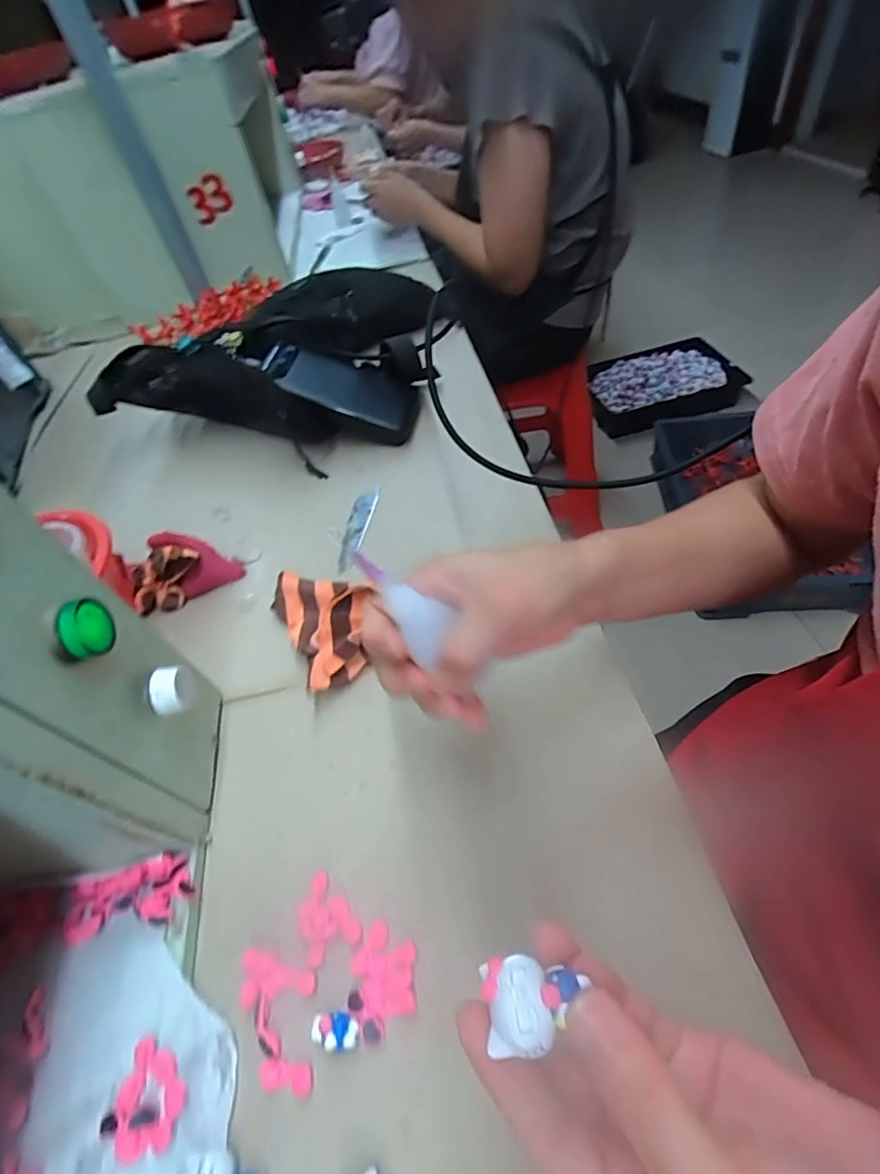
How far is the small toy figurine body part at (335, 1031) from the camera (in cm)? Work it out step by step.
Edges: (310, 1032), (360, 1032)
Real span ≈ 2.3 cm
Apparent span = 360 − 310 = 50 px
Focal length ≈ 520 px
Depth = focal length × real span / apparent span = 520 × 2.3 / 50 = 23.9 cm
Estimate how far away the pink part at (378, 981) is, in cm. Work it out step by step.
Edges: (378, 920), (377, 1043)
Real span ≈ 6.0 cm
Apparent span = √((378 − 377)² + (1043 − 920)²) = 123 px
Depth = focal length × real span / apparent span = 520 × 6.0 / 123 = 25.4 cm
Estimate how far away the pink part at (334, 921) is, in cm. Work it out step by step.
Edges: (314, 876), (355, 948)
Real span ≈ 4.3 cm
Apparent span = √((355 − 314)² + (948 − 876)²) = 83 px
Depth = focal length × real span / apparent span = 520 × 4.3 / 83 = 26.9 cm
